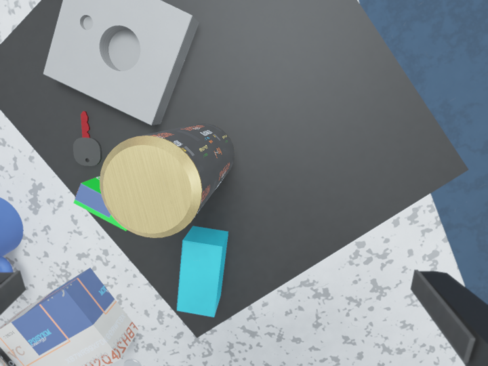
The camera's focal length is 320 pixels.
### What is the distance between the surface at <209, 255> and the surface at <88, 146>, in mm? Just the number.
150

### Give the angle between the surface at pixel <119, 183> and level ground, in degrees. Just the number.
0

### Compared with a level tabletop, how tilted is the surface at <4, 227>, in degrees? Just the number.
87

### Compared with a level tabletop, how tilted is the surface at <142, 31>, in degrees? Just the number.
0

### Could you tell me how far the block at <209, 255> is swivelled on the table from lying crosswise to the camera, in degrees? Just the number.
83

